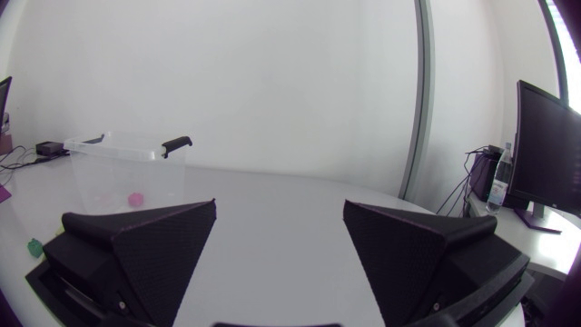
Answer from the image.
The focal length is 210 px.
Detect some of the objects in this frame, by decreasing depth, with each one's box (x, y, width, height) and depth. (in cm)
1. pink ball: [128, 193, 15, 14], 30.2 cm
2. clear plastic storage box: [64, 132, 128, 82], 27.6 cm

